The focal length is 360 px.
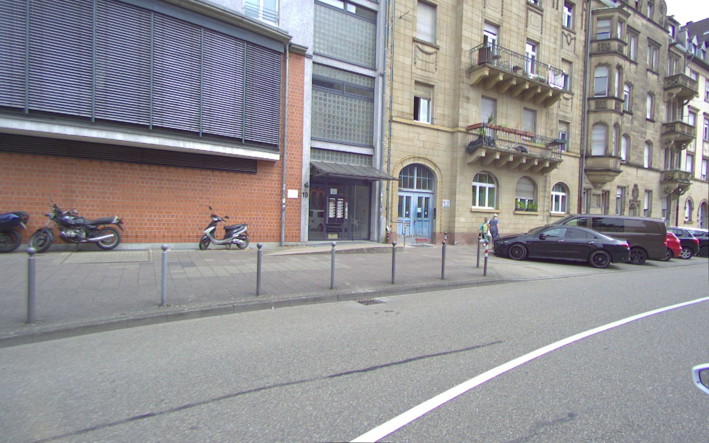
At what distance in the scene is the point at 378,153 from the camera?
51.7 ft

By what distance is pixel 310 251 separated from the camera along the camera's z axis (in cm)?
1214

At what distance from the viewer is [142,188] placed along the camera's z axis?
11392 millimetres

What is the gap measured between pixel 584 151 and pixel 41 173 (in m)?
27.4

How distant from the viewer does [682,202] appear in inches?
1288

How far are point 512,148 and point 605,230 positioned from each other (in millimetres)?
5519

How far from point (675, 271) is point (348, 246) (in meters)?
11.2

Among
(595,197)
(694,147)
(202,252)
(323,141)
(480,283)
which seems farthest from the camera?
(694,147)

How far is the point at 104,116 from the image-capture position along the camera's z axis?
9.93 meters

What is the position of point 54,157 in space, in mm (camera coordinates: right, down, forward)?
(-8551, -1803, 10258)

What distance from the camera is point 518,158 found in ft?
61.4

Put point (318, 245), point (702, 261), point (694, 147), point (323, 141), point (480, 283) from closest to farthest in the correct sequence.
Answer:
point (480, 283) → point (318, 245) → point (323, 141) → point (702, 261) → point (694, 147)

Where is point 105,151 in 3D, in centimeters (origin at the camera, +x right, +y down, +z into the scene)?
(-756, -209, 1089)

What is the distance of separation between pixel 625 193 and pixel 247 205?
27668 mm

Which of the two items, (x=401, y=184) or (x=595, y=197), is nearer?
(x=401, y=184)

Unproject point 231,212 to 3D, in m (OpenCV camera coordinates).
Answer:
(-4.41, -0.39, 12.79)

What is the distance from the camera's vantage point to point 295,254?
11416 mm

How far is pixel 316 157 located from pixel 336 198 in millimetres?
1776

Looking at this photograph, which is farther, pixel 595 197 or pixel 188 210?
pixel 595 197

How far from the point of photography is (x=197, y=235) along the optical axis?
12.2 metres

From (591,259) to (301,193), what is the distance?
434 inches

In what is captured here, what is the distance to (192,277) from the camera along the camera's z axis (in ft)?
24.7

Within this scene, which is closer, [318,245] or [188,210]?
[188,210]
